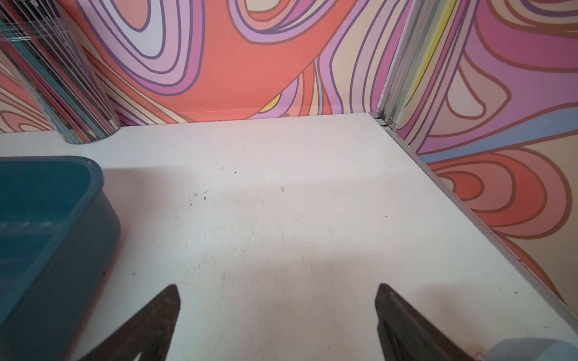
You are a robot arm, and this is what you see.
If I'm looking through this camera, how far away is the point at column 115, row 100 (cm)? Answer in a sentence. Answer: The point at column 115, row 100 is at a depth of 37.2 centimeters.
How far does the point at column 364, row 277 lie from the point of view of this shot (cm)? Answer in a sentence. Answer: In camera coordinates, the point at column 364, row 277 has a depth of 18.3 centimeters.
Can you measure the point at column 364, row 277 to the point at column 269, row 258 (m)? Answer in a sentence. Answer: distance from the point at column 364, row 277 to the point at column 269, row 258 is roughly 0.088 meters
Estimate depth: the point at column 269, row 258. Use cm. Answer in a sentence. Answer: The point at column 269, row 258 appears at a camera distance of 19.4 centimeters.
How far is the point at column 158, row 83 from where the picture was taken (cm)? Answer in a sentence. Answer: The point at column 158, row 83 sits 36.5 centimeters from the camera.
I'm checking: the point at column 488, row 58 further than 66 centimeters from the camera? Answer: No.
